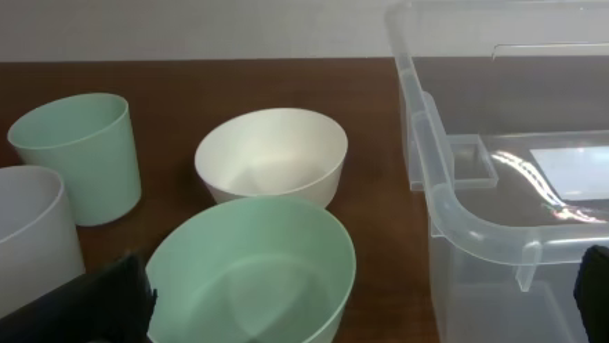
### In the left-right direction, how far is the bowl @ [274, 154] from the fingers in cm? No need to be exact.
Left: 9 centimeters

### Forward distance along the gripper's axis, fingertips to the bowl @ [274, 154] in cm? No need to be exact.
28 centimeters

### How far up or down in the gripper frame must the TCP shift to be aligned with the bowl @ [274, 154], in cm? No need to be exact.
Down: 14 centimeters

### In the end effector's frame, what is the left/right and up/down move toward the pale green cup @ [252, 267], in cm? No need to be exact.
Left: 8 centimeters, down: 16 centimeters

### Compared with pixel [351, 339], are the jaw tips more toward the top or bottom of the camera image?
Top

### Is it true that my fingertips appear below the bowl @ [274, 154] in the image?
Yes

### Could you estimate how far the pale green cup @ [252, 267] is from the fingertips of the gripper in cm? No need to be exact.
24 centimeters

